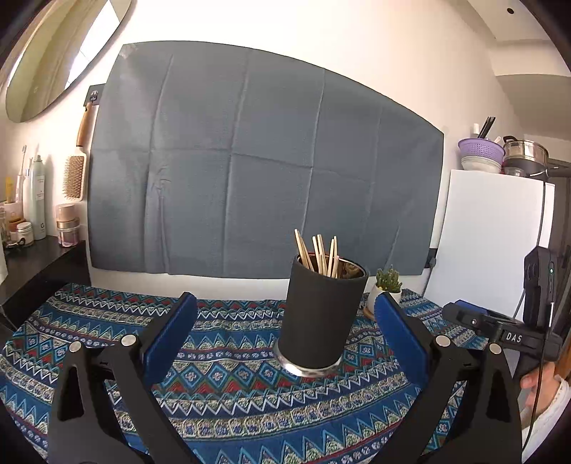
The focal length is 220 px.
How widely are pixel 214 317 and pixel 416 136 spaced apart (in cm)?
83.3

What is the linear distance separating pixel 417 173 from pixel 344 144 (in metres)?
0.334

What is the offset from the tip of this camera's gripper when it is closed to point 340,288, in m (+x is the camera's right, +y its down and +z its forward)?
(0.068, 0.033, 0.123)

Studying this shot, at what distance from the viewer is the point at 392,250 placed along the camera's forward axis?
0.707 meters

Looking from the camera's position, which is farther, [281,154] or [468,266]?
[468,266]

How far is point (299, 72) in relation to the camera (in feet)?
1.549

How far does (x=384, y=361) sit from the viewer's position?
0.310 m

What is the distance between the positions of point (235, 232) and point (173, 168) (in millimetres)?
215

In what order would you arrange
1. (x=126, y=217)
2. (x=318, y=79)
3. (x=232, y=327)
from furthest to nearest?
(x=318, y=79), (x=126, y=217), (x=232, y=327)

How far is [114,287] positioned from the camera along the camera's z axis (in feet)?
1.478

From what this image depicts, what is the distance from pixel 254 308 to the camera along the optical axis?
437 millimetres

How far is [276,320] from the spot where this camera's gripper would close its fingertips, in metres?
0.314

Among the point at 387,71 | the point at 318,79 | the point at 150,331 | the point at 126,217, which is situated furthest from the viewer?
the point at 387,71

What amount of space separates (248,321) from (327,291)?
0.684 feet

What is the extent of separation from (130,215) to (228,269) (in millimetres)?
288

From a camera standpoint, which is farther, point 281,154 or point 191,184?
point 281,154

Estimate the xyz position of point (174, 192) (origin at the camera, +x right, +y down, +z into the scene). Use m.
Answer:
(-0.256, -0.094, 0.459)

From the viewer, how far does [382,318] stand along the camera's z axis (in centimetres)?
9.9

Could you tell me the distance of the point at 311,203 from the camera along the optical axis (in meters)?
0.567

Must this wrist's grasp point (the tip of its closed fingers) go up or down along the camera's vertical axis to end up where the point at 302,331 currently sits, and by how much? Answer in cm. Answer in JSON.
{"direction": "down", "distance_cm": 9.9}

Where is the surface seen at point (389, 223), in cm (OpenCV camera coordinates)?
(34.8, -3.1, 67.1)

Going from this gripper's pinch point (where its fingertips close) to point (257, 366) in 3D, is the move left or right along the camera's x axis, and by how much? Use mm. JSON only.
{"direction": "left", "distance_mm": 40}

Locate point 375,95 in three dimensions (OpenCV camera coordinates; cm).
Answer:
(28.6, -43.3, 55.1)

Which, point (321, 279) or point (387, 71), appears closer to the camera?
point (321, 279)

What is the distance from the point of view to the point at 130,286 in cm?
46.6

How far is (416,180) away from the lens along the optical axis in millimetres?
677

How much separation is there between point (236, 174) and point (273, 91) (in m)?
0.236
